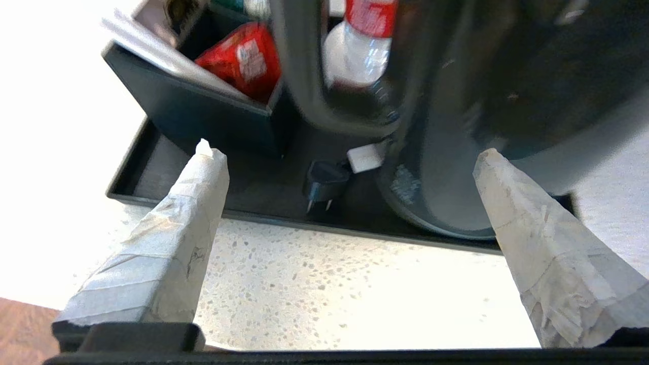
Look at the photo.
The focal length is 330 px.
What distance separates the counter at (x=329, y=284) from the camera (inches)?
8.4 inches
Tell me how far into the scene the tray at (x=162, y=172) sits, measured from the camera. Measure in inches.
10.3 inches
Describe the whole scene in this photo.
A black tray sits on a pale speckled counter, holding a dark kettle-like appliance, a plug and an open box with a red packet in it. A clear bottle with a red label is partly visible behind the appliance's handle. Two gripper fingers wrapped in whitish tape reach in from the bottom of the view.
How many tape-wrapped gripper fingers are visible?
Two fingers.
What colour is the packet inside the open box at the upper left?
The packet is red.
